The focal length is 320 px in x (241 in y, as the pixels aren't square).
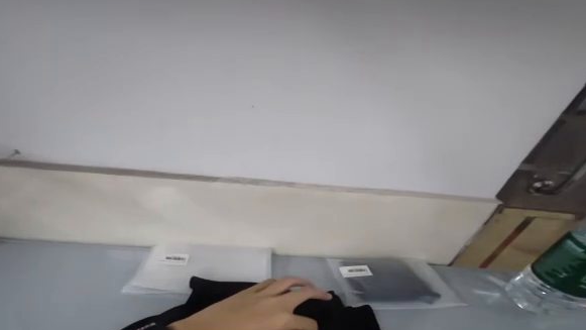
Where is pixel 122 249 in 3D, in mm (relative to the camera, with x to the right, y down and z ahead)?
(-291, 187, 497)

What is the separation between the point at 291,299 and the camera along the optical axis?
32.6 cm

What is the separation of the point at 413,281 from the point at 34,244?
658mm

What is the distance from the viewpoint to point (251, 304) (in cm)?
30.2

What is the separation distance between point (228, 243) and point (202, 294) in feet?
0.48

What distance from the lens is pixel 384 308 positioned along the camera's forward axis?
1.426 ft

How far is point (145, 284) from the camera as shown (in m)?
0.41

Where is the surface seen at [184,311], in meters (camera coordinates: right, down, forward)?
(-0.142, 0.248, 0.362)

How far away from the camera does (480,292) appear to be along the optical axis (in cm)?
52.1

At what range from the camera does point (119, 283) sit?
0.41 m

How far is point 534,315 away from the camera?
1.568 feet

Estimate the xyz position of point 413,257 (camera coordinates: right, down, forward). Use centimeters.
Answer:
(23.0, 23.1, 58.3)

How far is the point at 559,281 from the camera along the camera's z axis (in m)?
0.46

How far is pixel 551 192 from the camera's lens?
659mm
